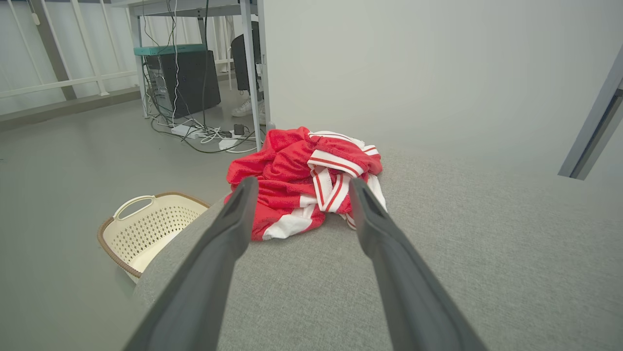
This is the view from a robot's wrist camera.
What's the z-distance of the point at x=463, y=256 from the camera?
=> About 0.239 m
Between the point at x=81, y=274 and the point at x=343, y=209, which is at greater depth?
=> The point at x=81, y=274
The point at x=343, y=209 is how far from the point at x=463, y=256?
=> About 0.132 m
